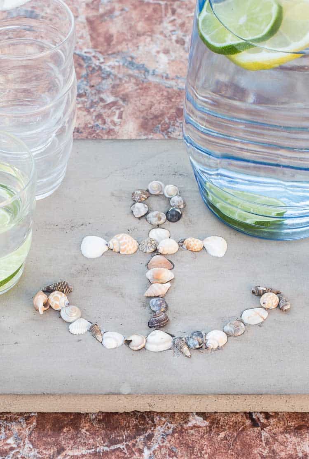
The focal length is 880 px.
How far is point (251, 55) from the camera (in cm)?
59.2
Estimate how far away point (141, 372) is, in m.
0.613
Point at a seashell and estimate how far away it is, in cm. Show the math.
Location: (59, 287)
Edge pixels: (43, 289), (72, 287)
Apparent span = sqrt((72 - 43)^2 + (289 - 287)^2) = 29 px
Physical span: about 2.2 cm
Distance = focal length * physical span / apparent span = 880 * 2.2 / 29 = 66.8 cm
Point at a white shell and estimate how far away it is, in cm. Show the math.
Location: (158, 341)
Edge pixels: (146, 343), (172, 339)
Apparent span = sqrt((172 - 146)^2 + (343 - 339)^2) = 26 px
Physical span: about 1.9 cm
Distance = focal length * physical span / apparent span = 880 * 1.9 / 26 = 64.3 cm
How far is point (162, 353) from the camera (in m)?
0.624
